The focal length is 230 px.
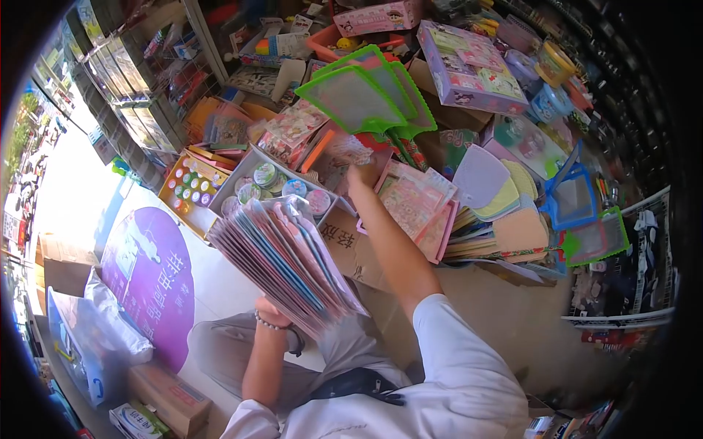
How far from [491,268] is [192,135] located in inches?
56.53

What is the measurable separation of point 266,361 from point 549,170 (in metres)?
1.044

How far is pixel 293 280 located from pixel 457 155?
0.552m

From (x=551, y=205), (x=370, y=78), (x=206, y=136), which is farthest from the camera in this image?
(x=206, y=136)

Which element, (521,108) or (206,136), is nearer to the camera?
(521,108)

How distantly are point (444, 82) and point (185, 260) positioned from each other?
1.180m

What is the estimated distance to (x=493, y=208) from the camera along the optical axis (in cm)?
56.2

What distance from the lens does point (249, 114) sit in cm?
69.9

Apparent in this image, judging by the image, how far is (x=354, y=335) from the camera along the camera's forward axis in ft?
1.778

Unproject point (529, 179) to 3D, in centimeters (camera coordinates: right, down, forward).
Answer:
(53.4, -10.7, 47.4)

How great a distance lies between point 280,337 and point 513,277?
1.106 metres

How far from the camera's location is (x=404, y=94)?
42.3 centimetres

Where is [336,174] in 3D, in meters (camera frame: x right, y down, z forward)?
(-0.017, -0.121, 0.637)

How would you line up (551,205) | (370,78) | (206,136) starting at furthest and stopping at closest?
(206,136)
(551,205)
(370,78)

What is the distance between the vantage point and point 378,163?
61.7 cm

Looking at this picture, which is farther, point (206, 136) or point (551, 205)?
point (206, 136)

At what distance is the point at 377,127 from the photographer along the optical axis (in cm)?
51.2

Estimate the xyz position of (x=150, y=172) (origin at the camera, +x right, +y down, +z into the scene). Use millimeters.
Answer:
(-860, -195, 723)

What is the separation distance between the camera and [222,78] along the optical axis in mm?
659

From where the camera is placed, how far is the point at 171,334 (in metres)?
0.771

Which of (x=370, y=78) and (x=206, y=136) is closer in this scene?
(x=370, y=78)

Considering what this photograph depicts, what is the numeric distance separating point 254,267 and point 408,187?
49.3 centimetres

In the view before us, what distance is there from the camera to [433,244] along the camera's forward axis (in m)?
0.603
